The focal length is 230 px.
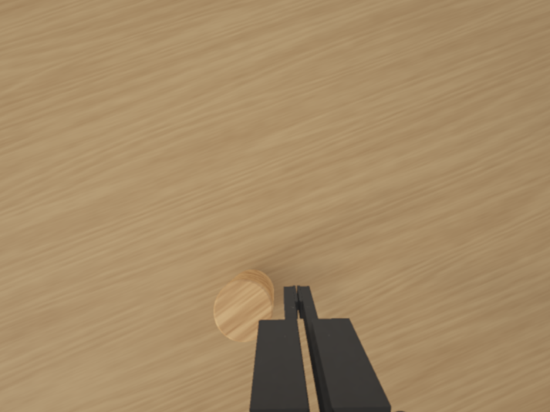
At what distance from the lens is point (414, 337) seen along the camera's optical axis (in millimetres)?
199

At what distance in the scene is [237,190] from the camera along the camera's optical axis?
0.719ft

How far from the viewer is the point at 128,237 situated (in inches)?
8.40

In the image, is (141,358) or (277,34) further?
(277,34)

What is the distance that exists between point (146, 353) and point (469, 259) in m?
0.30

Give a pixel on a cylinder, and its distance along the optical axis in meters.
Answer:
(244, 305), 0.153 meters

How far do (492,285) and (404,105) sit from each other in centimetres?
18.6

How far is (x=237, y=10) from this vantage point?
9.76 inches

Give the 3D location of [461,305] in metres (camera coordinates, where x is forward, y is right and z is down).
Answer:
(0.203, 0.166, 0.088)

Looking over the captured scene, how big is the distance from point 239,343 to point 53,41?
0.36 m

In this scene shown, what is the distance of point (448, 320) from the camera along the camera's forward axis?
0.20 m

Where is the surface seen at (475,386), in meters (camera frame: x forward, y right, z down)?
(0.193, 0.170, 0.153)

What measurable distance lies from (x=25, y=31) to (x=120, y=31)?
103 millimetres

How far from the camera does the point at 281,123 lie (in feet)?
0.75

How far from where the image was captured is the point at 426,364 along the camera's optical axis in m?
0.20

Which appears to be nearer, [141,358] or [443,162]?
[141,358]

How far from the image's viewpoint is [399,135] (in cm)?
22.6
